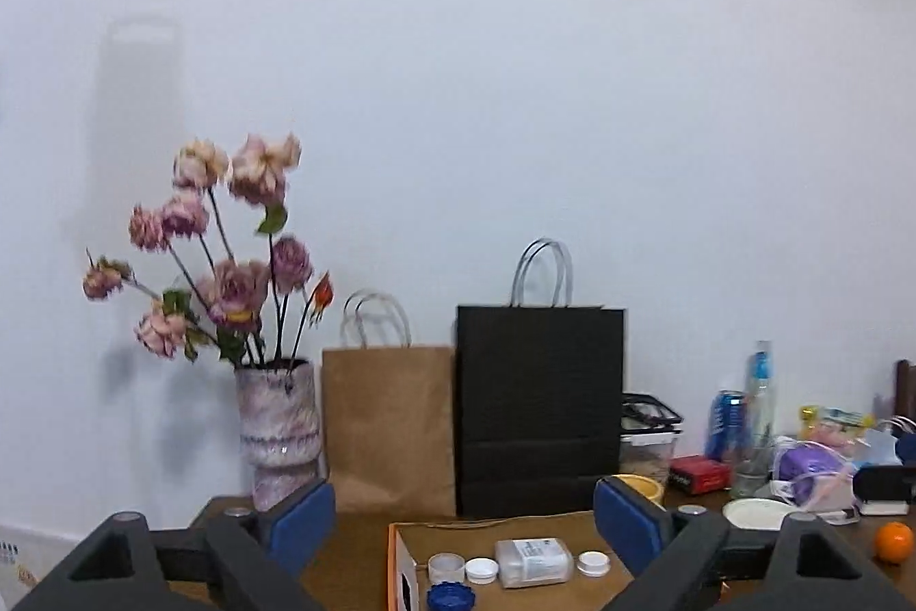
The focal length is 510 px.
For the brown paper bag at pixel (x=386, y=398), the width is twenty-one centimetres.
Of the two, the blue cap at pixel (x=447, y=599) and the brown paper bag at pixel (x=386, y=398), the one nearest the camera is the blue cap.
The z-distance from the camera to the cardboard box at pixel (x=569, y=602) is fifty-five centimetres.
